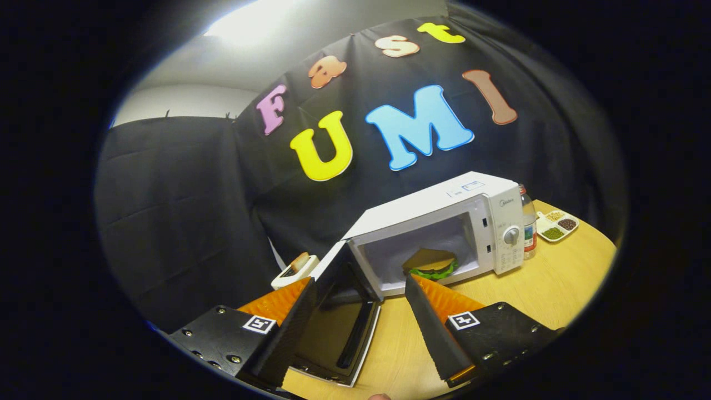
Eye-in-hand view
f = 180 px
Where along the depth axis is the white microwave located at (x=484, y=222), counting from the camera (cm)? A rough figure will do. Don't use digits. twenty-nine centimetres
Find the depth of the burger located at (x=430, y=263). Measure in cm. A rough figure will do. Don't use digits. thirty-six centimetres
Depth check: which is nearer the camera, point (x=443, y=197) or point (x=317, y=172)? point (x=443, y=197)
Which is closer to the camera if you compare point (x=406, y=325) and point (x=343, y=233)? point (x=406, y=325)
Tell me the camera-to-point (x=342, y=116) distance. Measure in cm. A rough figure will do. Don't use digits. seventy centimetres
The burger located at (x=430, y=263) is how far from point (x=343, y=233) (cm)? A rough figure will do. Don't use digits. fifty-two centimetres
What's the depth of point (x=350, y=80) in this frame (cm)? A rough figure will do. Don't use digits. sixty-four centimetres
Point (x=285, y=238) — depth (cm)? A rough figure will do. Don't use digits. ninety-five centimetres
